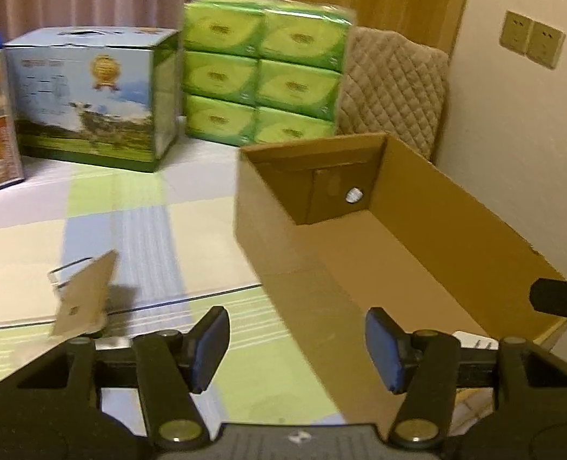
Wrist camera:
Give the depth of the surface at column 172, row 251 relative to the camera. 47.5 centimetres
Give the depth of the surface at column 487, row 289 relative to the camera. 40.7 centimetres
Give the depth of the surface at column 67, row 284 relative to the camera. 39.3 centimetres
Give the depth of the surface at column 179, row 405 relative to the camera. 7.0 centimetres
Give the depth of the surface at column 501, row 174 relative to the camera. 86.7 centimetres
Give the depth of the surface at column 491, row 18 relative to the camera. 77.5 centimetres
